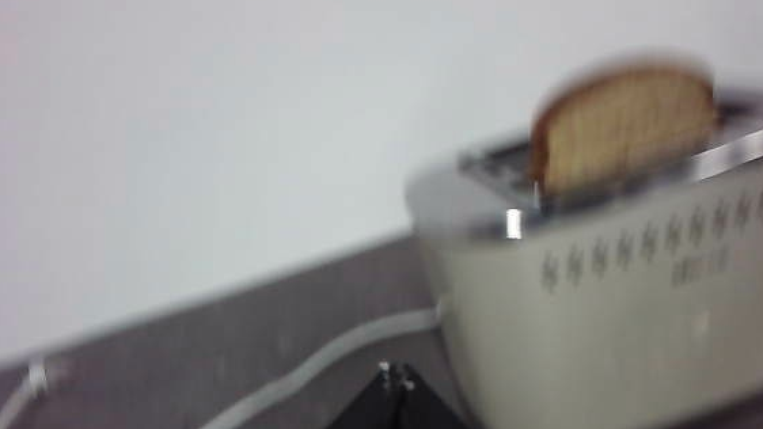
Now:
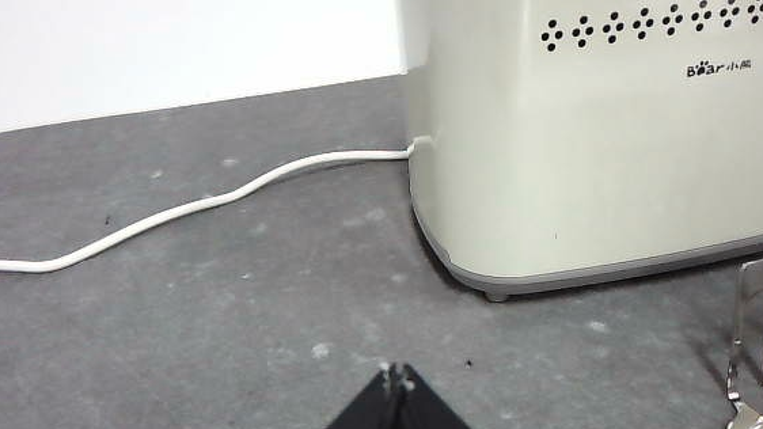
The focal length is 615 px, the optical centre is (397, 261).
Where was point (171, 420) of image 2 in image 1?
out of view
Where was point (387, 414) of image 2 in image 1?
on the gripper
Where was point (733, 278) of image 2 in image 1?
[757, 424]
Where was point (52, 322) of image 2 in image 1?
out of view
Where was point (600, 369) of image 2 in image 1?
out of view
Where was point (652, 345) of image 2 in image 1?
out of view
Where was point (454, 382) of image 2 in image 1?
out of view
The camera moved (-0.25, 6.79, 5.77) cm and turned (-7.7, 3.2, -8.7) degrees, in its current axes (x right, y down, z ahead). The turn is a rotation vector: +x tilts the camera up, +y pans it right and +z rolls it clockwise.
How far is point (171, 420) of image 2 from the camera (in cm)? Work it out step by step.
Same point in image 1: out of view, so can't triangulate
Estimated depth ≈ 29.4 cm
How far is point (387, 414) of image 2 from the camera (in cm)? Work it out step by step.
Same point in image 1: it moves with the camera, so can't triangulate
Estimated depth ≈ 10.9 cm
